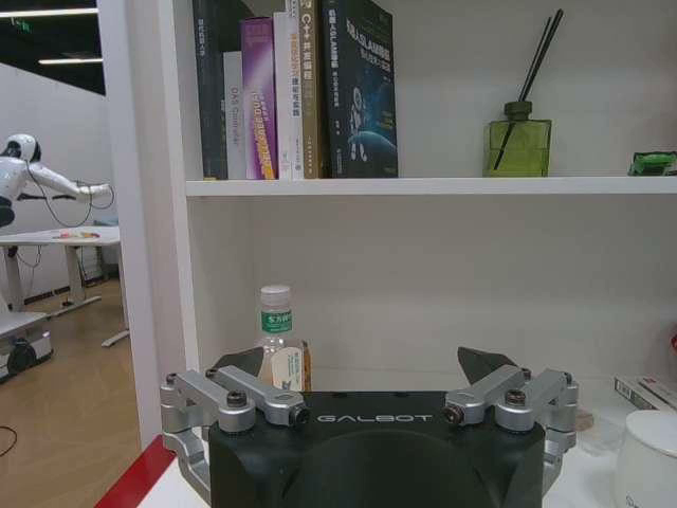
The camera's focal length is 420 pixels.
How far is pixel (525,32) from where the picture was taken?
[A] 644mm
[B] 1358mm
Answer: A
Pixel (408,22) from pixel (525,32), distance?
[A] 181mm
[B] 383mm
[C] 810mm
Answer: A
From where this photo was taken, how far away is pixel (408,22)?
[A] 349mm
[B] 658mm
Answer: B
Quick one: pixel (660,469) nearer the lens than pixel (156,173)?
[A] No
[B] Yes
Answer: B
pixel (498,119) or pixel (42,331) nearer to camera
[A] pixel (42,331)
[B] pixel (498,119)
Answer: B
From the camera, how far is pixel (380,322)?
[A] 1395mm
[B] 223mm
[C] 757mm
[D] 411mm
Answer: C
